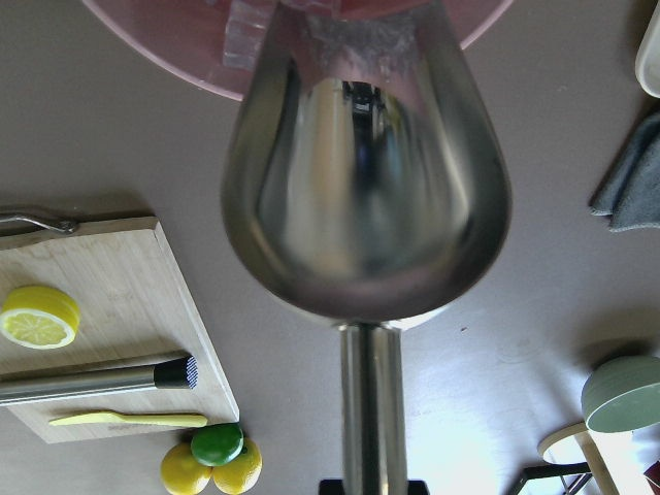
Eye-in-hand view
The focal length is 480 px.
The camera sees the spot at 483,271 at a depth of 13.3 centimetres.
The camera sees the spot at 553,314 at a depth of 51.9 centimetres.
The camera sees the spot at 397,33 at a depth of 14.9 centimetres.
